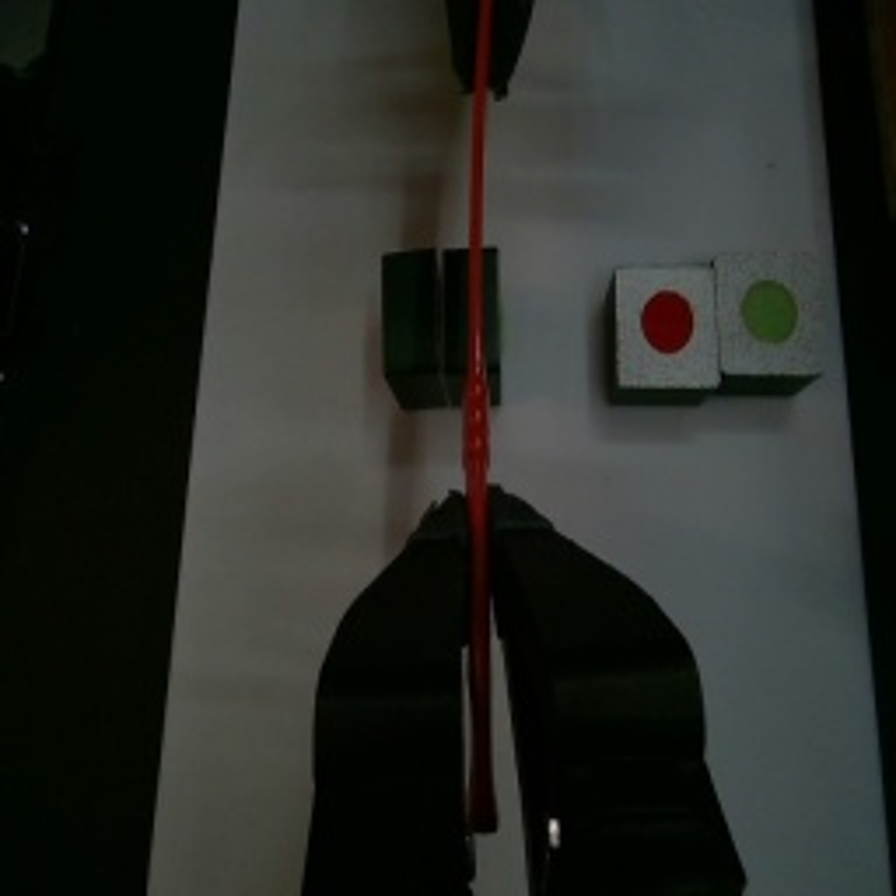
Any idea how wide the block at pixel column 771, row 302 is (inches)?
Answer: Around 1.3 in across.
